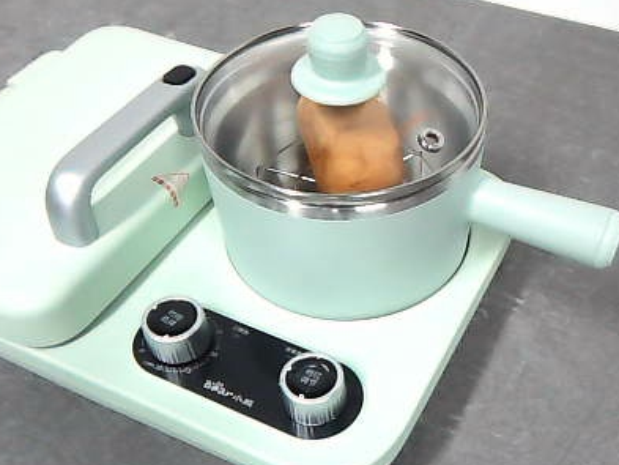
| the lid near 337,59 maximum length | 0.151 m. |
| gripper opening for the lid near 337,59 | 0.102 m. |
| spatial distance the orange-brown potato near 352,142 to the lid near 337,59 | 0.043 m. |
| distance from camera to the orange-brown potato | 0.374 m. |
| the lid near 337,59 depth from viewpoint | 0.346 m. |
